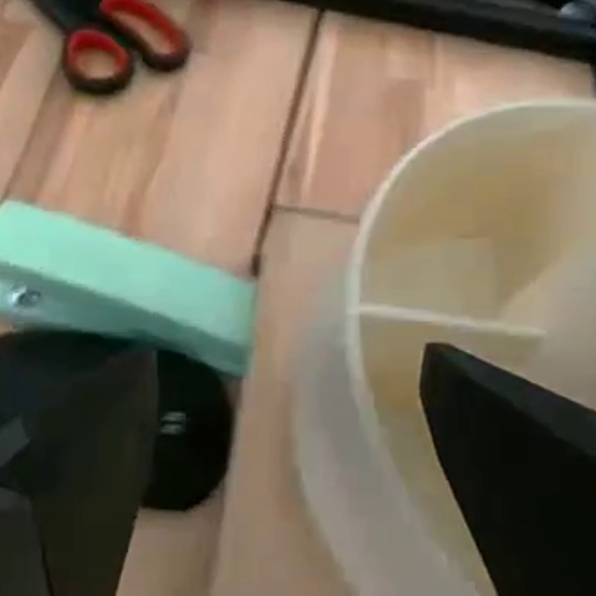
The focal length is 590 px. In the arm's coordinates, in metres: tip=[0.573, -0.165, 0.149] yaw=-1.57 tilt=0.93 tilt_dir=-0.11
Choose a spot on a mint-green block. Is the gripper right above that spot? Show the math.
Mint-green block: at (121, 288)
Going straight down, the gripper lands at: (222, 493)
Gap right in the picture ≈ -0.041 m
Gap up in the picture ≈ 0.070 m
Picture right, in the arm's axes = (cos(yaw), sin(yaw)) = (cos(-1.57), sin(-1.57)) = (0.001, -1.000)
Picture up, in the arm's axes = (-sin(yaw), cos(yaw)) = (1.000, 0.001)
Move = gap right * picture right + gap up * picture up = -0.041 * (0.001, -1.000) + 0.070 * (1.000, 0.001) = (0.070, 0.041) m
Goal = tip + move = (0.573, -0.165) + (0.070, 0.041) = (0.643, -0.124) m
Distance to move = sqrt(0.070^2 + 0.041^2) = 0.081 m
Lined up (within 0.02 m)? 0.081 >= 0.02, so no
